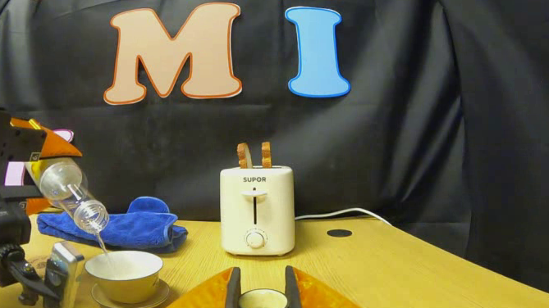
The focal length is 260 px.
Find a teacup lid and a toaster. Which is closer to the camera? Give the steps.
Teacup lid: at (263, 304), depth ≈ 11.5 cm
Toaster: at (257, 209), depth ≈ 41.2 cm
Comparison: 11.5 < 41.2
Answer: teacup lid
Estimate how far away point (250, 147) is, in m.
0.672
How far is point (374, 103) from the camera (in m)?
0.625
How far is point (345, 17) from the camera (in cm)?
65.4
